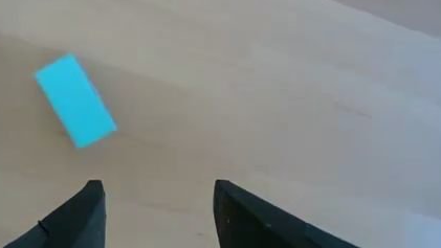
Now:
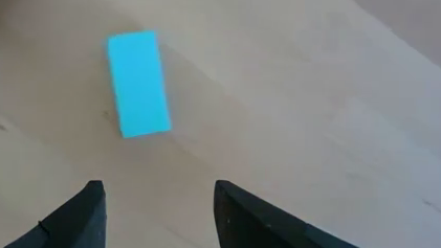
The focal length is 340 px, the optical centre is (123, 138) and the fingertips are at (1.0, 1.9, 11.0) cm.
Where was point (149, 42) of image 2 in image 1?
[72, 62]
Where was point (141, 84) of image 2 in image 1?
[75, 99]
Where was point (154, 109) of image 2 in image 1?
[96, 115]
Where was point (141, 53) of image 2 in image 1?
[69, 74]
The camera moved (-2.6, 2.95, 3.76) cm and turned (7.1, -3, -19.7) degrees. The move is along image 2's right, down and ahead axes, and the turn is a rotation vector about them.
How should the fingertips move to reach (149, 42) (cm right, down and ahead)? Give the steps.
Match in image 1: (72, 62)
Lens distortion: small
Without the rotation = (72, 62) rotated by (-7.1, 3, 19.7) degrees = (111, 95)
Disparity in y = 95 - 42 = 53 px
Pixels from centre = 95 - 138 = -43 px
Depth = (focal length * move down - pixels from centre * move ahead) / disparity = (340 * 2.95 - (-43) * 3.76) / 53 = (1003 - (-161.68)) / 53 = 1164.68 / 53 = 22.0 cm
Right of the camera = (x - centre x) * depth / focal length = (149 - 123) * 22.0 / 340 = 1.7 cm
Down from the camera = (y - centre y) * depth / focal length = (42 - 138) * 22.0 / 340 = -6.2 cm
Offset = (right, down, depth) - fingertips = (1.7, -6.2, 22.0) - (1.0, 1.9, 11.0) = (0.7, -8.1, 11.0) cm
Between the fingers? no
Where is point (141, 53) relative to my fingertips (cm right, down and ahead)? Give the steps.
Match in image 1: (69, 74)
Lens distortion: small
Without the rotation = (69, 74) rotated by (-7.1, 3, 19.7) degrees = (105, 105)
Disparity in y = 105 - 53 = 52 px
Pixels from centre = 105 - 138 = -33 px
Depth = (focal length * move down - pixels from centre * move ahead) / disparity = (340 * 2.95 - (-33) * 3.76) / 52 = (1003 - (-124.08)) / 52 = 1127.08 / 52 = 21.7 cm
Right of the camera = (x - centre x) * depth / focal length = (141 - 123) * 21.7 / 340 = 1.1 cm
Down from the camera = (y - centre y) * depth / focal length = (53 - 138) * 21.7 / 340 = -5.4 cm
Offset = (right, down, depth) - fingertips = (1.1, -5.4, 21.7) - (1.0, 1.9, 11.0) = (0.1, -7.3, 10.7) cm
Between the fingers? no
